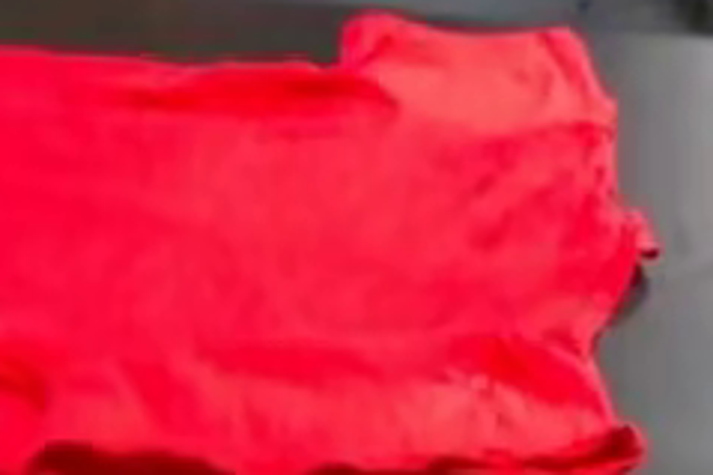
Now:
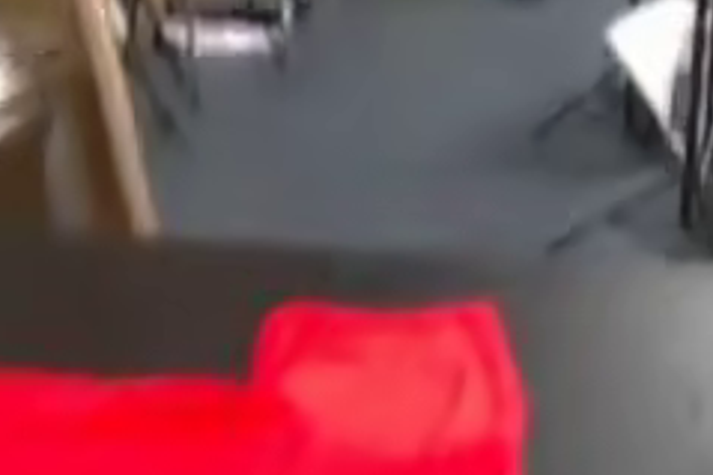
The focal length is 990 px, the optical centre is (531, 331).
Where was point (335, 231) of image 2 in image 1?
hidden
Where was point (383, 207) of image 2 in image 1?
hidden
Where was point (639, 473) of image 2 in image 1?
out of view
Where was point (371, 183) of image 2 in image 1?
hidden
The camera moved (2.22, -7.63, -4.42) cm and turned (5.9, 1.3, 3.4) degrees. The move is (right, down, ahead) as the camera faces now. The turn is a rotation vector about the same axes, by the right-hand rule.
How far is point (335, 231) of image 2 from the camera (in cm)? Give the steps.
Same point in image 1: hidden, so can't triangulate
Estimated depth ≈ 271.0 cm
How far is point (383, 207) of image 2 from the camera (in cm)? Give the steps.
Same point in image 1: hidden, so can't triangulate
Estimated depth ≈ 286.1 cm
